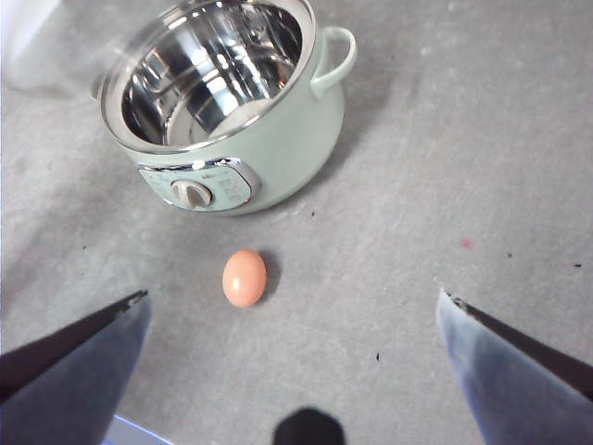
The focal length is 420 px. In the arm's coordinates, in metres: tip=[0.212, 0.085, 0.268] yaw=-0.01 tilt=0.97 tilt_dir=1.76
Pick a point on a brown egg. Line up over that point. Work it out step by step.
Brown egg: pixel (244, 275)
Spot straight below the gripper: (386, 416)
Offset right in the picture: about -0.121 m
Offset up in the picture: about 0.122 m
Picture right, in the arm's axes = (cos(yaw), sin(yaw)) = (cos(-0.01), sin(-0.01)) = (1.000, -0.010)
Picture up, in the arm's axes = (-sin(yaw), cos(yaw)) = (0.010, 1.000)
Move = offset right * picture right + offset up * picture up = -0.121 * (1.000, -0.010) + 0.122 * (0.010, 1.000) = (-0.120, 0.123) m
Target = tip + move = (0.212, 0.085) + (-0.120, 0.123) = (0.092, 0.208) m
Distance to move = sqrt((-0.120)^2 + 0.123^2) = 0.172 m
Lined up before the move (within 0.02 m)? 0.172 >= 0.02, so no
